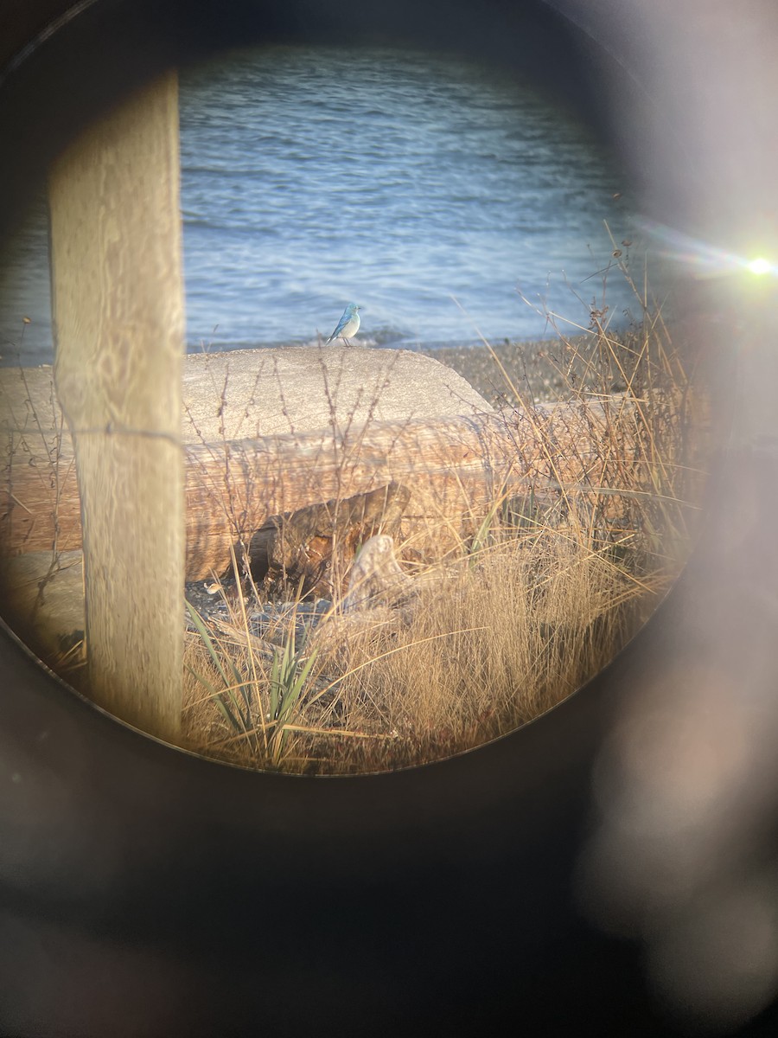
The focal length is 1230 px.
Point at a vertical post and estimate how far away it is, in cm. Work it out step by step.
Pixel: (128, 394)
Endpoints: (117, 109), (138, 727)
Size in pixels = √((138 − 117)² + (727 − 109)²) = 618 px
Actual size ≈ 75.0 cm
Distance = focal length × actual size ÷ size in pixels = 1230 × 75.0 ÷ 618 = 149.3 cm
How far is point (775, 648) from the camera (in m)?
1.492
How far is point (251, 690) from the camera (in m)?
1.644
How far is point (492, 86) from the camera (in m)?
1.516
